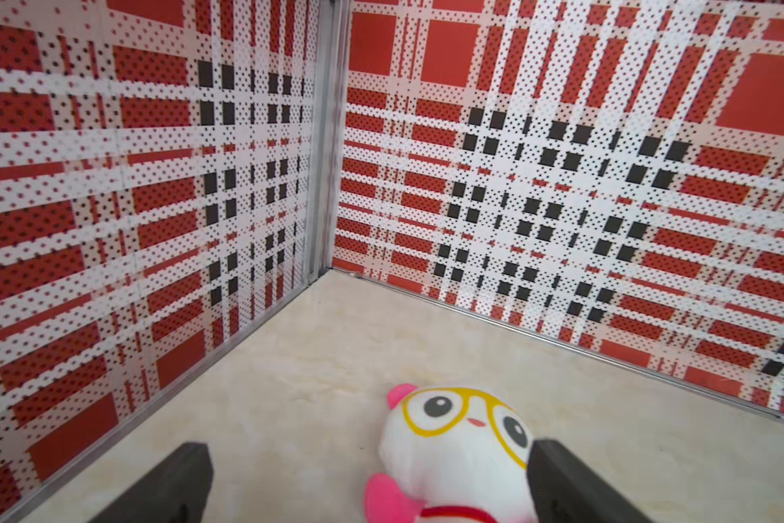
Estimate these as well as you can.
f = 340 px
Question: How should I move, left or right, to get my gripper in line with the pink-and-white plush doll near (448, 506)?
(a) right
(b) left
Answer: a

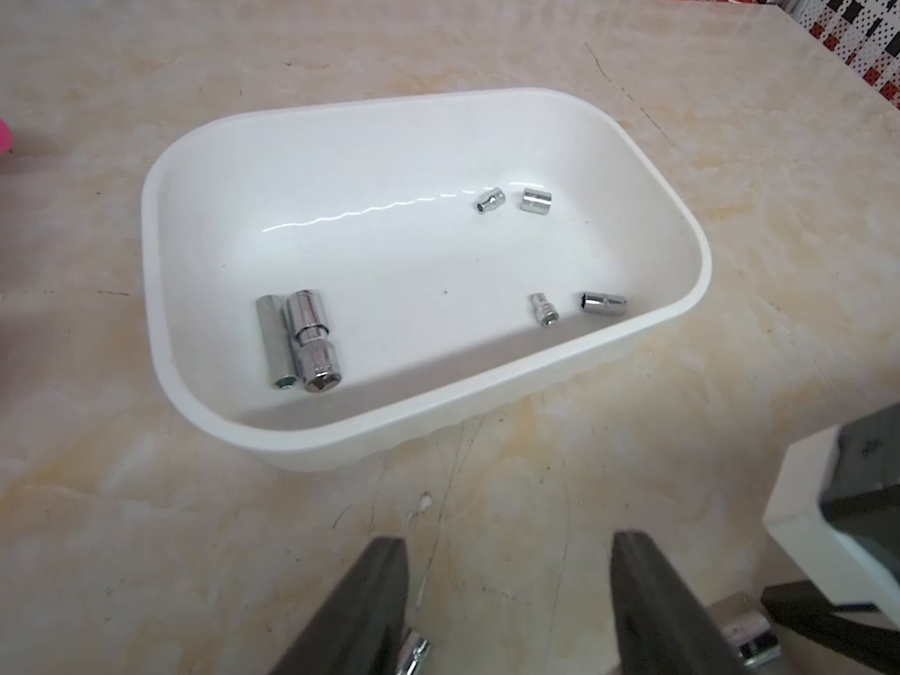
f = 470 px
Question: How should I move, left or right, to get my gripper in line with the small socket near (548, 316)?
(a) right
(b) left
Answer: a

